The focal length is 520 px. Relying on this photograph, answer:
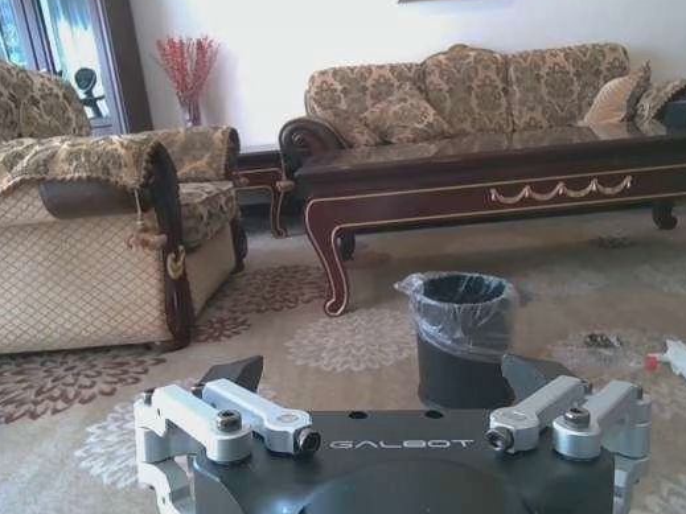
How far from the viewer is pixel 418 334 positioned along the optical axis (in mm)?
1172

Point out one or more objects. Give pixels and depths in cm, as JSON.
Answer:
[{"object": "dark glossy table", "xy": [528, 175], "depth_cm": 164.8}, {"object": "black trash bin", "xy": [461, 320], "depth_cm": 107.9}, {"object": "red cap", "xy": [654, 362], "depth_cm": 120.2}]

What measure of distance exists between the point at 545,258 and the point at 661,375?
1009 mm

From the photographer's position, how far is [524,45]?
11.389ft

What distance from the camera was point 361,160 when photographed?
179.4cm

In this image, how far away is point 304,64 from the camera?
3.562 meters

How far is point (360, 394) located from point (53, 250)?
1.002 meters

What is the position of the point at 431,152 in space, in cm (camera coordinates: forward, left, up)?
(177.3, -30.4, 35.8)

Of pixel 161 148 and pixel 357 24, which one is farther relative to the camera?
pixel 357 24

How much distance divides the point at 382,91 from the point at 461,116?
20.80 inches

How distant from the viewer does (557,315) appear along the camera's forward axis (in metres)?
1.610

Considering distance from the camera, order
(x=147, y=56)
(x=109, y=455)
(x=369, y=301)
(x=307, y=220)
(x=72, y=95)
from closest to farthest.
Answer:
(x=109, y=455), (x=307, y=220), (x=369, y=301), (x=72, y=95), (x=147, y=56)

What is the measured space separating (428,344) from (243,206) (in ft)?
9.076

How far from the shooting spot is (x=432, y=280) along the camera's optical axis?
1.260m

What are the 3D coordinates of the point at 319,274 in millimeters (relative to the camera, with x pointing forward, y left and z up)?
(2302, 103, -75)

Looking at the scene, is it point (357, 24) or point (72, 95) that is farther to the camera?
point (357, 24)

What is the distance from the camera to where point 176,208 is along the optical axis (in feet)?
5.388

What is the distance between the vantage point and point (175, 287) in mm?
1610
